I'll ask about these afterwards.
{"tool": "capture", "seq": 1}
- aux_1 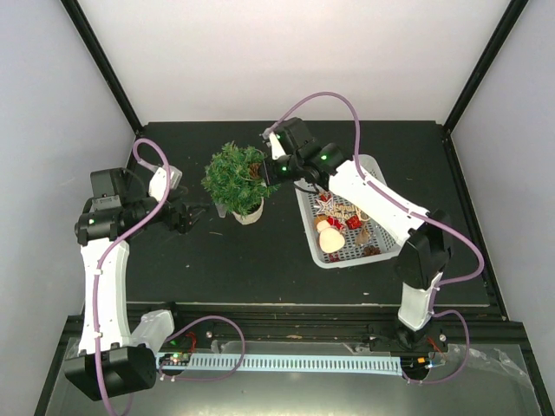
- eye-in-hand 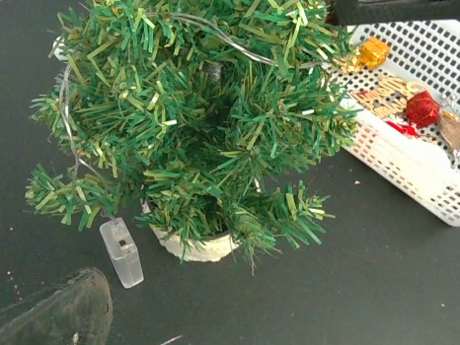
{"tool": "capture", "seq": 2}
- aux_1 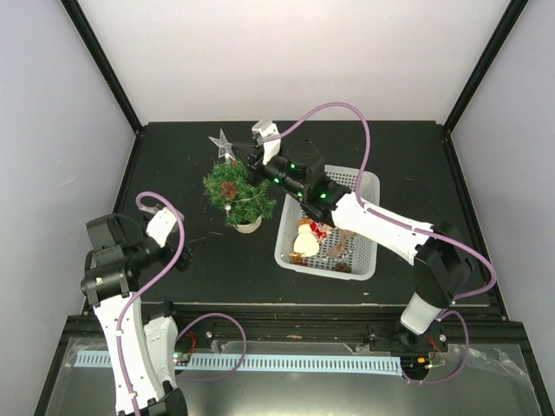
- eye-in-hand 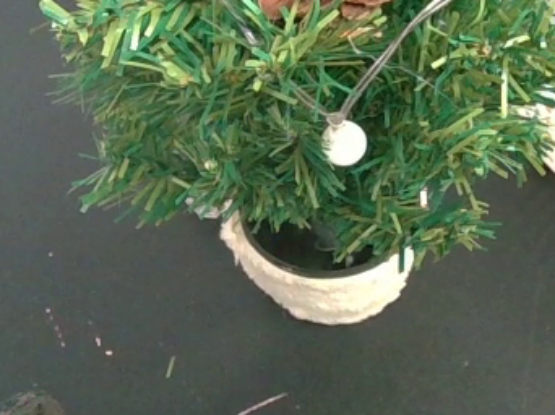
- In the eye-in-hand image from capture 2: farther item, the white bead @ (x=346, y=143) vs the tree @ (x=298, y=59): The white bead
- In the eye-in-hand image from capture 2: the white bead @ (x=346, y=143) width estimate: 15 mm
